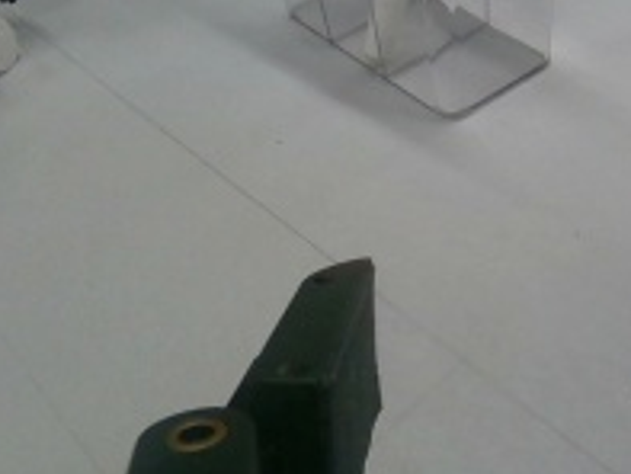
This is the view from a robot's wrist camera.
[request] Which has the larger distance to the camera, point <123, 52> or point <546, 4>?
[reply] Point <123, 52>.
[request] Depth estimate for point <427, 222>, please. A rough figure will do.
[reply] About 24 cm.
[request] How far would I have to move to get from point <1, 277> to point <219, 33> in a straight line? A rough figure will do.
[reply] About 15 cm.
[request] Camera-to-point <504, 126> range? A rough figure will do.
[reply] About 26 cm.
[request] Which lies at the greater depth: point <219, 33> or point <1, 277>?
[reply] Point <219, 33>.
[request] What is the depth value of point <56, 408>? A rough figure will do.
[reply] About 22 cm.
